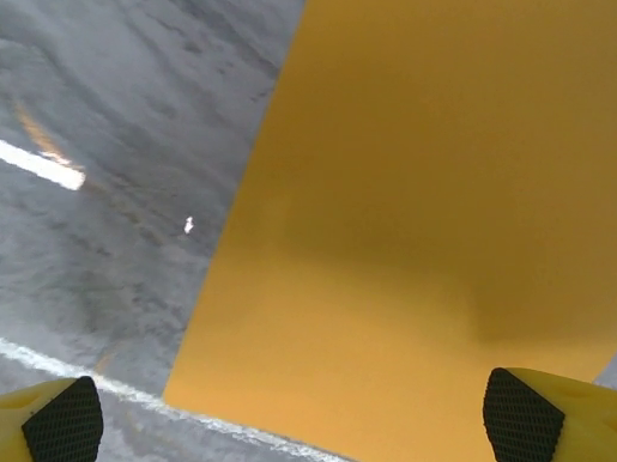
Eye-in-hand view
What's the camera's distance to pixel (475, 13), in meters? 0.081
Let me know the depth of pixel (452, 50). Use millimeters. 84
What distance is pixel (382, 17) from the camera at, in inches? 3.2
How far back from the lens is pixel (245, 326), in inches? 4.2
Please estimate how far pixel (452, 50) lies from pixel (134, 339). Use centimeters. 9.1
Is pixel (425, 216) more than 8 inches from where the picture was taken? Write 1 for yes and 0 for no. 0
